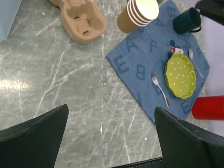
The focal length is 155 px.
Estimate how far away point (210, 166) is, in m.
0.061
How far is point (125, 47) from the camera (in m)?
0.533
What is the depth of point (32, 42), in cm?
39.2
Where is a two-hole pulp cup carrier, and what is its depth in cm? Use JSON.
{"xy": [78, 15], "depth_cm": 42.7}
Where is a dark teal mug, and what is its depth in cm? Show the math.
Position in the image: (186, 20)
Endpoints: (173, 22), (201, 18)
Size in pixels = sqrt((201 - 173)^2 + (22 - 18)^2) = 28 px
Actual size: about 11.6 cm
Distance from the camera = focal length * actual size / size in pixels = 155 * 11.6 / 28 = 64.2 cm
